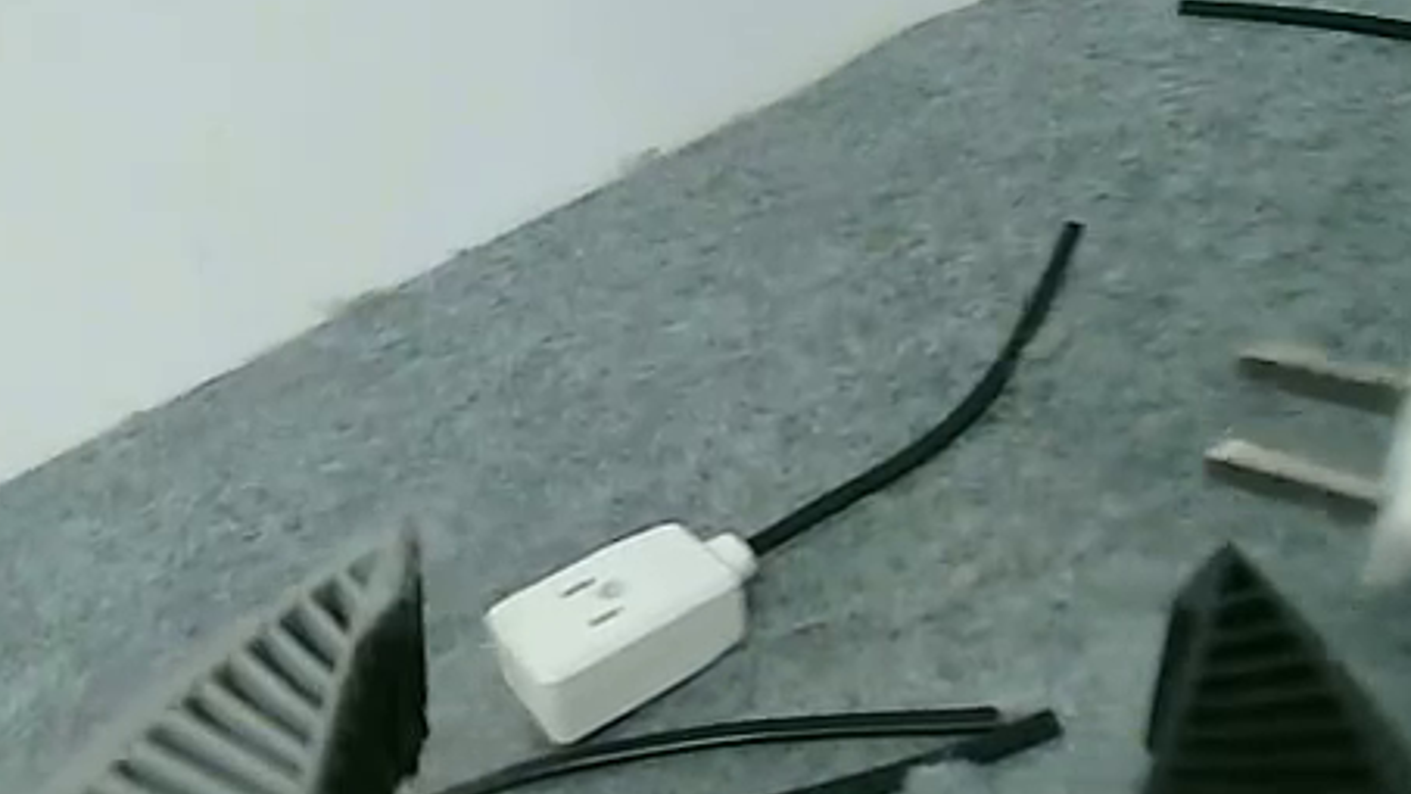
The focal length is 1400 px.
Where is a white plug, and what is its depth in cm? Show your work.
Location: (636, 614)
Opposite edges: (512, 684), (753, 559)
Apparent size = sqrt((753 - 512)**2 + (684 - 559)**2) = 271 px
True size ~ 5.9 cm
Distance from the camera = focal length * true size / apparent size = 1400 * 5.9 / 271 = 30.5 cm
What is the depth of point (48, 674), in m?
0.36
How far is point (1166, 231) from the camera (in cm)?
38.2
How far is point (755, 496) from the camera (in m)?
0.34
